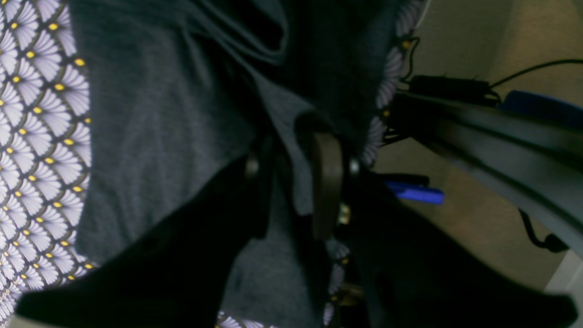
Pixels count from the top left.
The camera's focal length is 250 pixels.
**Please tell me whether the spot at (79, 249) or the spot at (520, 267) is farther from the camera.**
The spot at (520, 267)

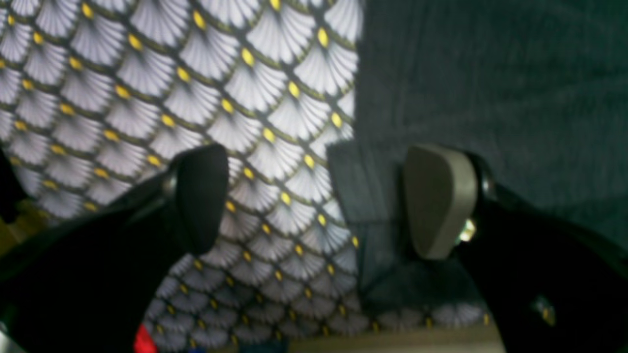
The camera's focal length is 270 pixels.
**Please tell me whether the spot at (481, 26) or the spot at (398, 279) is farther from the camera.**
The spot at (398, 279)

